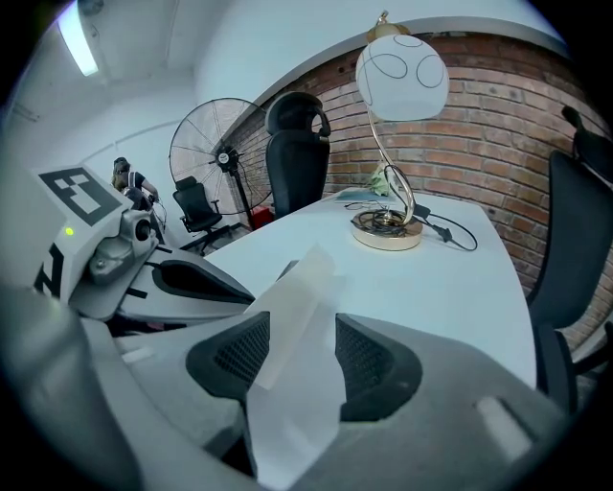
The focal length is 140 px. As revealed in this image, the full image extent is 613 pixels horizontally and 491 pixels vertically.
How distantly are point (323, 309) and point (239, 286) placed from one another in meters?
0.103

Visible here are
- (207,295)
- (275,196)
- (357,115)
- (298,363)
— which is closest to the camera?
(207,295)

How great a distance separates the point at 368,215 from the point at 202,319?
330mm

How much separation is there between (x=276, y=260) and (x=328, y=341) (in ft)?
0.581

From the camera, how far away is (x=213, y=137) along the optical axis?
1534 millimetres

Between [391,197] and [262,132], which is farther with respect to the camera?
[262,132]

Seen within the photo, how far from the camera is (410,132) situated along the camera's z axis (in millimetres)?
440

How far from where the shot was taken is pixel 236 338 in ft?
0.228

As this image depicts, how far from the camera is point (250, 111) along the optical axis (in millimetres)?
932

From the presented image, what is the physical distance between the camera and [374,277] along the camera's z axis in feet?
0.656

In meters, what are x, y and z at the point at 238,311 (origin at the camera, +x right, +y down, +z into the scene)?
(-0.051, 0.054, 0.104)

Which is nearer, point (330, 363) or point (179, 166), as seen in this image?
point (330, 363)

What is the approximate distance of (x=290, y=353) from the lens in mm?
130

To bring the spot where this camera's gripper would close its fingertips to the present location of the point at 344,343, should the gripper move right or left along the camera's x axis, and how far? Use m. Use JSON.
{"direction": "right", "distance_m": 0.036}

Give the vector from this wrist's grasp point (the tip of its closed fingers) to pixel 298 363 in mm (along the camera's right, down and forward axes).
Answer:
(2, 66, 14)

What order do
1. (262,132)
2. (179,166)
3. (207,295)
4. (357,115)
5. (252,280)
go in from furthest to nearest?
(179,166)
(262,132)
(357,115)
(252,280)
(207,295)

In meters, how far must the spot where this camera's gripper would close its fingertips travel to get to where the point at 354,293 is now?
0.108

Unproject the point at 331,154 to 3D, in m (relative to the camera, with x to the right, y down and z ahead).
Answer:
(0.161, -0.505, 0.757)

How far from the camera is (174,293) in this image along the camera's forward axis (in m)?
0.082

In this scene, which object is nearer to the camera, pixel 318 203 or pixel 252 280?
pixel 252 280

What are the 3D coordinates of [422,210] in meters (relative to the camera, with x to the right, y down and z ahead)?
(0.284, -0.077, 0.288)

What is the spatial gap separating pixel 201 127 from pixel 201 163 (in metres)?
0.604

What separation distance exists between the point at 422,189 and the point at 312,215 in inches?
20.44

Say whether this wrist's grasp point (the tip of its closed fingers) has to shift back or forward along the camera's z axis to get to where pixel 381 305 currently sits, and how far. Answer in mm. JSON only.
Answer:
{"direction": "forward", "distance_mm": 53}

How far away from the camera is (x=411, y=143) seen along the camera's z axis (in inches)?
18.10

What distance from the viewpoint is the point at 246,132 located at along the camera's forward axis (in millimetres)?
1220

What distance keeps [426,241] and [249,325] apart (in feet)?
1.093
